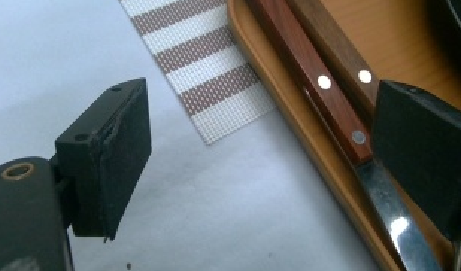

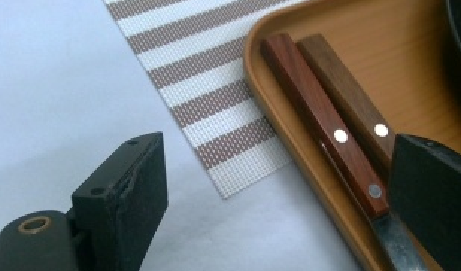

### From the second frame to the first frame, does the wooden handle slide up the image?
Yes

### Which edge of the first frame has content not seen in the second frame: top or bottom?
Bottom

